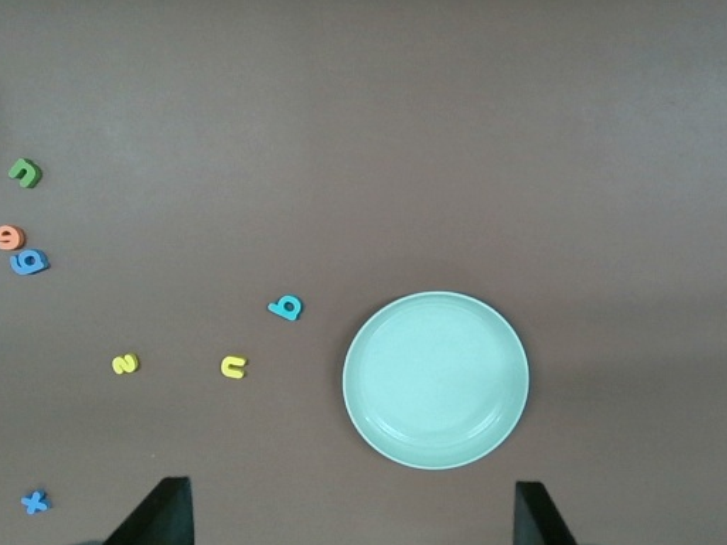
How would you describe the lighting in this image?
The lighting is soft and fairly subdued, with only faint shadows on the surface.
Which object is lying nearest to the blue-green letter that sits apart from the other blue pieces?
The round plate is among the objects nearest to it, along with a yellow letter.
How far into the scene is the point at (544, 319), counting from the camera? No need to be exact.
59 centimeters.
Along the viewing direction, how far away is the point at (160, 365)? No need to be exact.
That's 61 centimeters.
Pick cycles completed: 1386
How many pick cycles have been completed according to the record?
A total of 1386 pick cycles have been completed.
How far does the camera sit from the pale green plate @ (435, 380)? No need to be exact.
Its depth is about 60 centimeters.
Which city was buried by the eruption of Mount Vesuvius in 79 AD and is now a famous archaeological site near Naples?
The city was Pompeii.
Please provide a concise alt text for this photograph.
A plate and several colourful toy letters are scattered across a plain grey-brown surface, with dark gripper fingers at the bottom edge.
